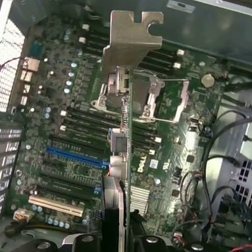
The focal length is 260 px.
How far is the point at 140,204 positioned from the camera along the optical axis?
1.313 feet

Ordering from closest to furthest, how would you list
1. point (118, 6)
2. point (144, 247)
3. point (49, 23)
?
point (144, 247)
point (118, 6)
point (49, 23)

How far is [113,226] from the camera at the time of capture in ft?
0.423

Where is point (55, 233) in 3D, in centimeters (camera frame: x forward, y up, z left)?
(38.3, -16.7, 11.0)

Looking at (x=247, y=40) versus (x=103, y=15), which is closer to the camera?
(x=247, y=40)

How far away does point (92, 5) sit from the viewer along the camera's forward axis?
1.150 ft

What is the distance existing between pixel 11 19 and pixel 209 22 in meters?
0.235

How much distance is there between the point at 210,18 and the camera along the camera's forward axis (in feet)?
1.000

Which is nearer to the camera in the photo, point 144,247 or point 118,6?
point 144,247

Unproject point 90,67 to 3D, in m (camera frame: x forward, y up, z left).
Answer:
(0.402, 0.090, 0.056)

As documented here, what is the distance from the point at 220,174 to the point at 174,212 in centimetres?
9.8

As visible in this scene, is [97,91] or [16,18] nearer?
[16,18]

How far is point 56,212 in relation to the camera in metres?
0.395

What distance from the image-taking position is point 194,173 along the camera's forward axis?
1.350ft

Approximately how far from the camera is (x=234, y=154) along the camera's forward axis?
431 millimetres

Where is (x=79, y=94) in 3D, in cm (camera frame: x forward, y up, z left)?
(40.2, 4.9, 7.2)

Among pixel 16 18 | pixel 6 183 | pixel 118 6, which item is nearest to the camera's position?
pixel 16 18

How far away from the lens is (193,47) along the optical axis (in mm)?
409

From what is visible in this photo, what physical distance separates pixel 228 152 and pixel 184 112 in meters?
0.100

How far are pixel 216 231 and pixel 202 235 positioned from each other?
0.124ft

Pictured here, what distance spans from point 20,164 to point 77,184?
0.321 feet

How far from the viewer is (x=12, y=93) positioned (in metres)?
0.362

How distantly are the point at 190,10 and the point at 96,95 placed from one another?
0.574ft
